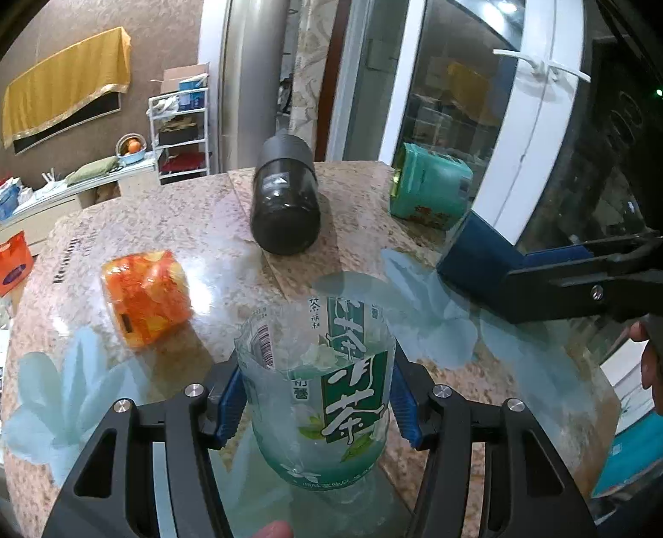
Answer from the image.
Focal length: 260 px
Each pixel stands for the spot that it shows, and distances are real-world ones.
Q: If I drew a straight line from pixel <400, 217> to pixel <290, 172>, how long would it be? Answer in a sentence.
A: Measured point to point, pixel <400, 217> and pixel <290, 172> are 17.4 centimeters apart.
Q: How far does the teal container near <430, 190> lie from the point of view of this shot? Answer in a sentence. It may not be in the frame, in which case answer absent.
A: The range from the camera to the teal container near <430, 190> is 29.7 centimeters.
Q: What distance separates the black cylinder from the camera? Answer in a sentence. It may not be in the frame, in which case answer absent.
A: The distance between the camera and the black cylinder comes out to 21.9 centimeters.
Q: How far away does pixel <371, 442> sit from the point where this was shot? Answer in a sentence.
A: In camera coordinates, pixel <371, 442> has a depth of 8.8 centimeters.
